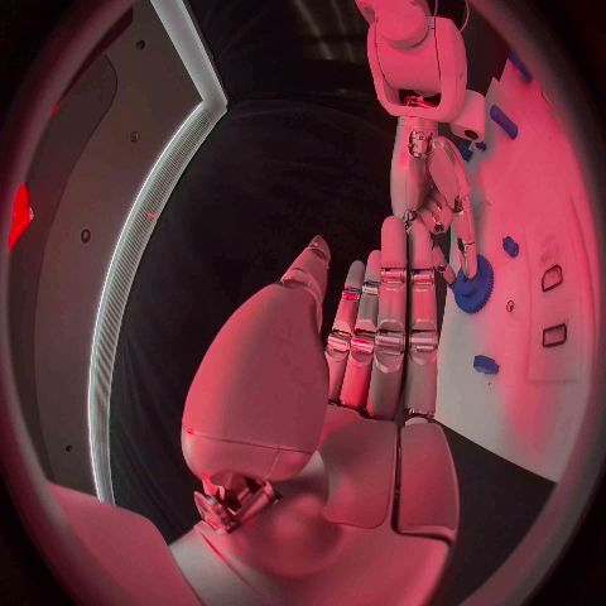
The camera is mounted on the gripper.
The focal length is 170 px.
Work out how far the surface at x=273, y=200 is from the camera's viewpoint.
27.6 inches
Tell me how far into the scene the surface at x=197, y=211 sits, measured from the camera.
31.5 inches
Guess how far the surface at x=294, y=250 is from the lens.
25.1 inches
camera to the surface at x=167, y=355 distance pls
26.4 inches
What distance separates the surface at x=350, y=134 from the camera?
27.1 inches
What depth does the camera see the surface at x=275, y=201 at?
27.5 inches
